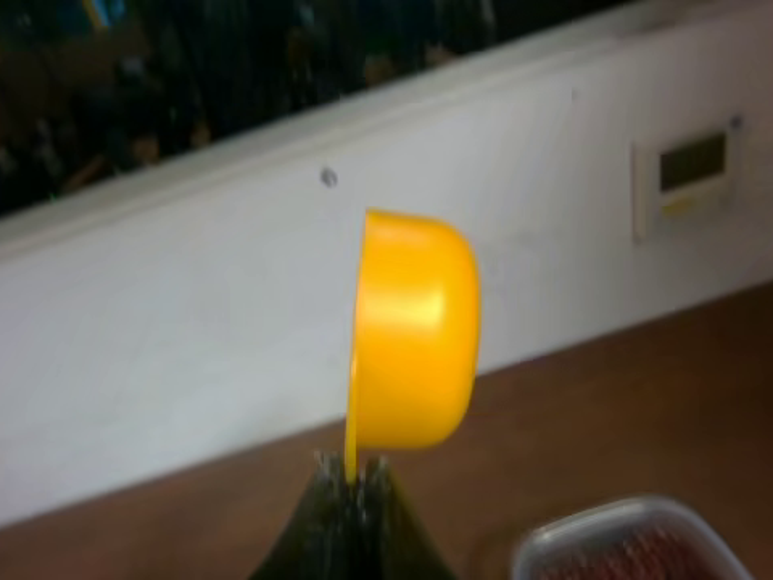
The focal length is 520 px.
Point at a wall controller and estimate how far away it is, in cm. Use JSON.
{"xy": [685, 163], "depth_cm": 59.9}
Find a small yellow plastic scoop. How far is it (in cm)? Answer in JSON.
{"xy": [417, 303], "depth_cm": 9.1}
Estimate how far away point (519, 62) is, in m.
0.54
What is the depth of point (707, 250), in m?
0.68
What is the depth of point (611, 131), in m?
0.58
